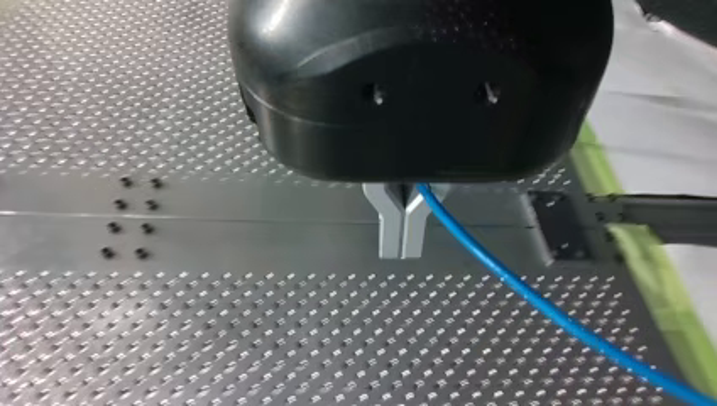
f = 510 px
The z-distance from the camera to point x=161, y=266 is 48.7 cm.
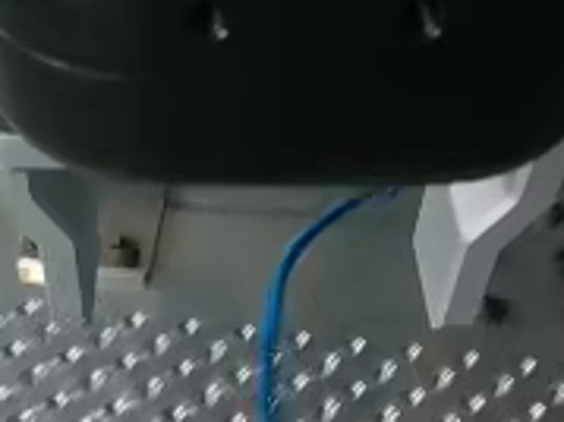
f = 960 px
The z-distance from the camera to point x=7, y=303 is 34.5 cm.
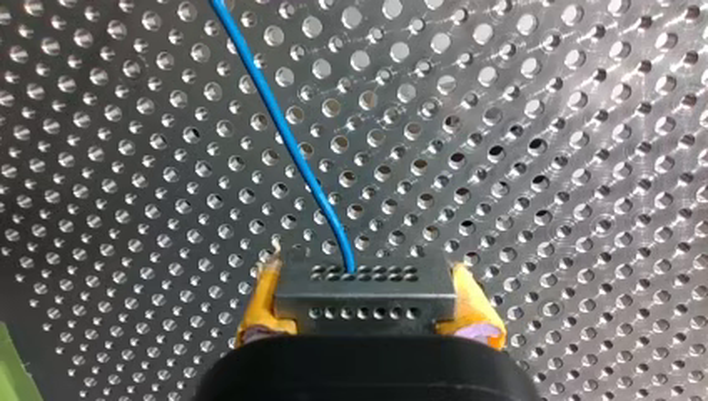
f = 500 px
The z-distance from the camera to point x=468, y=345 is 8.3 cm.
